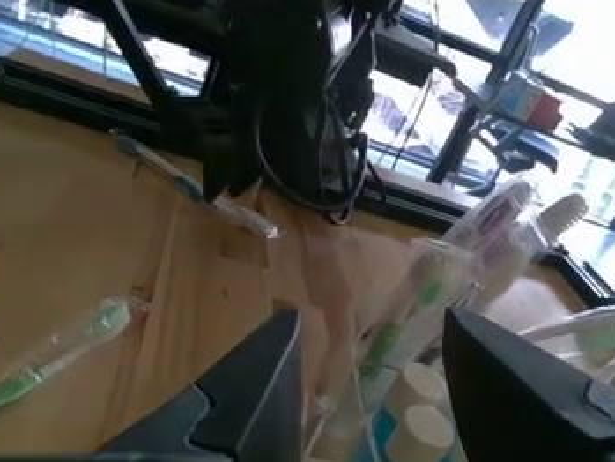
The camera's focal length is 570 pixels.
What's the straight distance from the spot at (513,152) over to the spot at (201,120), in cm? They're about 289.4 centimetres apart.
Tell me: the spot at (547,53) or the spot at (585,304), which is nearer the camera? Looks like the spot at (585,304).
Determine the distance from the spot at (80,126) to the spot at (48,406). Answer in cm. About 36.0 centimetres apart.
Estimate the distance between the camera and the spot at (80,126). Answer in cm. Approximately 57.8 centimetres.
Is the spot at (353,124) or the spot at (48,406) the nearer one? The spot at (48,406) is nearer the lens.
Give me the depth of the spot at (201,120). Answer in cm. Its depth is about 54.9 centimetres.
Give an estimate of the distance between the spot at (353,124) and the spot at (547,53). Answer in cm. Around 337.6 centimetres.
